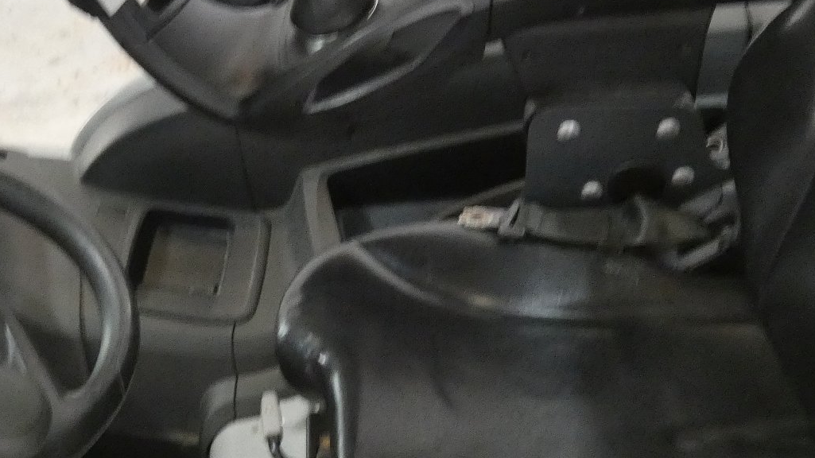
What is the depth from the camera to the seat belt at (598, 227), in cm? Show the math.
Edge pixels: (459, 223), (736, 201)
True size across the line of sight ≈ 25.3 cm
Size in pixels = √((736 - 459)² + (223 - 201)²) = 278 px
Focal length ≈ 1100 px
Distance = focal length · true size / size in pixels = 1100 · 25.3 / 278 = 100.1 cm
